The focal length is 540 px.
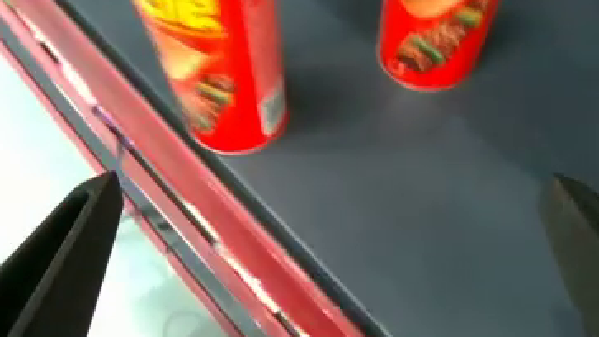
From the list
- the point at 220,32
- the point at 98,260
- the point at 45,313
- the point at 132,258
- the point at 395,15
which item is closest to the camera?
the point at 45,313

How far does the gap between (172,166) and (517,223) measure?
0.223m

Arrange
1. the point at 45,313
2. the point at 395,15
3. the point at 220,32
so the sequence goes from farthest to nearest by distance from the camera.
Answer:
the point at 395,15
the point at 220,32
the point at 45,313

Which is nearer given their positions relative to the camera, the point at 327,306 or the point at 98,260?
the point at 98,260

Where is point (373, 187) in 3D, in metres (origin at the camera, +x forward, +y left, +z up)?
(0.328, -0.045, -0.012)

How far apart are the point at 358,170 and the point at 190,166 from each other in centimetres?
10.8

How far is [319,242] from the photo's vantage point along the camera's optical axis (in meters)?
0.313

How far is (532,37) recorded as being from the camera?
384 mm

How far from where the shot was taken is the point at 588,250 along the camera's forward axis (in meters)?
0.104

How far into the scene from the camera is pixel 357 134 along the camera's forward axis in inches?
13.64

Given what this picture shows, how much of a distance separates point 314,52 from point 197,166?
116 millimetres

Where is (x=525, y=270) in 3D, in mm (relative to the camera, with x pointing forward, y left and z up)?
(301, -126, -57)

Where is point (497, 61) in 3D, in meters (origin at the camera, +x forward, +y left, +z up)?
(0.372, -0.133, 0.071)

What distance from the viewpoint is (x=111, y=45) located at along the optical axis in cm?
39.3

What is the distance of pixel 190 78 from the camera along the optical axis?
26.9cm

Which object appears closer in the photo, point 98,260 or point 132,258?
point 98,260

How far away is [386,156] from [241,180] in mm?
91

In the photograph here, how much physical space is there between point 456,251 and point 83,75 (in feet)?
0.985

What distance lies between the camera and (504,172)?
1.089ft

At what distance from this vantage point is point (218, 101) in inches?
11.21

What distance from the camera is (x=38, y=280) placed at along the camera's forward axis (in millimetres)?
90
